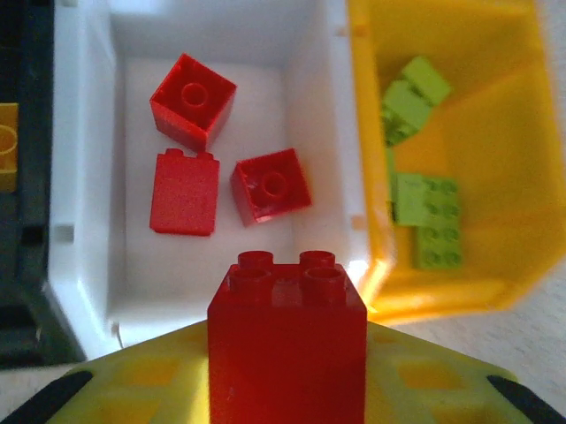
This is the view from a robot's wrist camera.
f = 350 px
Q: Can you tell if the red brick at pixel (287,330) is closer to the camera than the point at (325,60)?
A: yes
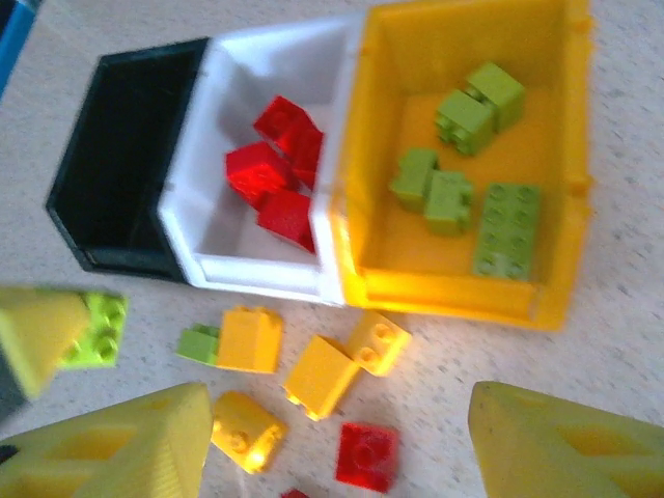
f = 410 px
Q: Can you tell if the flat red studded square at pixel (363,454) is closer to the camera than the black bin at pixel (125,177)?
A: yes
